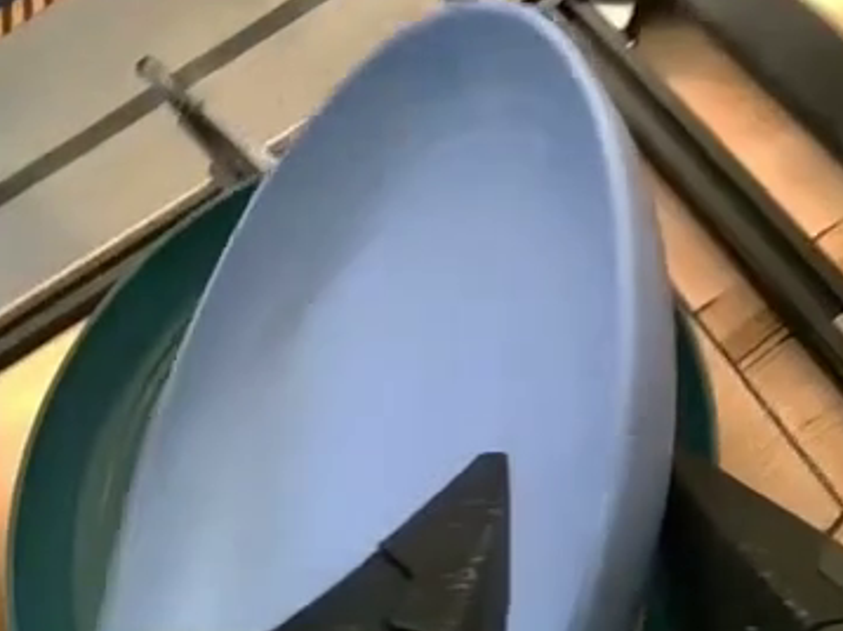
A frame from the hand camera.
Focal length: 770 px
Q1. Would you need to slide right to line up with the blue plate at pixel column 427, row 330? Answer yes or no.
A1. no

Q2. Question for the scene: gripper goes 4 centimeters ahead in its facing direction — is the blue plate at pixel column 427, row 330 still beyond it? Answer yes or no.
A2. yes

